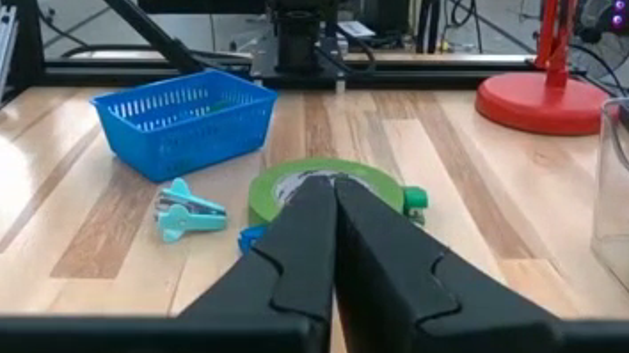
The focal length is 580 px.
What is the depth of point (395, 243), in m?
0.077
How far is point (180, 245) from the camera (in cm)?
42.3
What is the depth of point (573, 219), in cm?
45.8
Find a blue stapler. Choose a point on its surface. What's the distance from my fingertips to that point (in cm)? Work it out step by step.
Where the fingertips would meet: at (337, 202), depth ≈ 10.9 cm
Blue stapler: at (189, 213), depth ≈ 43.4 cm
Forward = object depth - fingertip depth = 43.4 - 10.9 = 32.5 cm
Right of the fingertips ≈ -8.0 cm
Down from the fingertips ≈ 6.4 cm
Distance = √(forward² + right² + down²) = √(32.5² + (-8.0)² + 6.4²) = 34.1 cm
